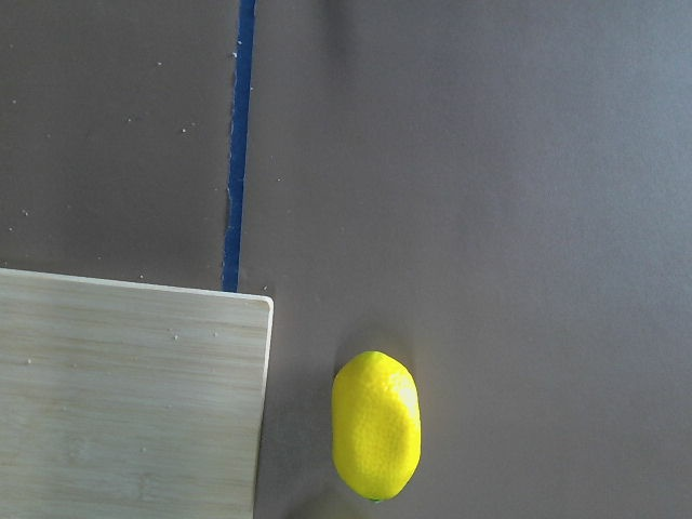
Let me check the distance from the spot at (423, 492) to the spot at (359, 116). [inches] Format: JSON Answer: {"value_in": 9.8}
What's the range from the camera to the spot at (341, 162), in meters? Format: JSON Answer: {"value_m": 0.319}
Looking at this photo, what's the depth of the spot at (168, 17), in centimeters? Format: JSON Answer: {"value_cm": 31.2}
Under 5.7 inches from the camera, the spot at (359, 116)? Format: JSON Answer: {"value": false}
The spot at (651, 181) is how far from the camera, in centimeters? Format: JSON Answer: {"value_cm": 32.6}
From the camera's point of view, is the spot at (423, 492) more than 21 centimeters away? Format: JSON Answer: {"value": true}
